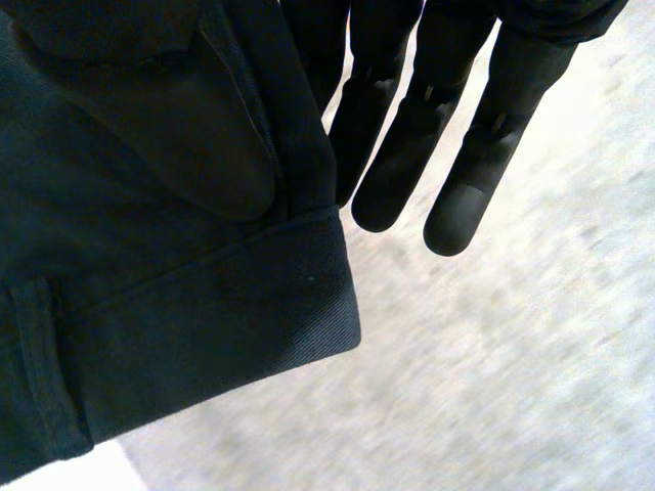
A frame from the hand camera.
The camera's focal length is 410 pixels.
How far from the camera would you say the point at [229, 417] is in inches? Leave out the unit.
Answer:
25.6
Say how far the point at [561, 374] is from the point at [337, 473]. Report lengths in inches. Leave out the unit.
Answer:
15.2
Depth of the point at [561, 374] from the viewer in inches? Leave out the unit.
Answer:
24.9
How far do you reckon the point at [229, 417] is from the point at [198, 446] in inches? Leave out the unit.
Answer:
2.7
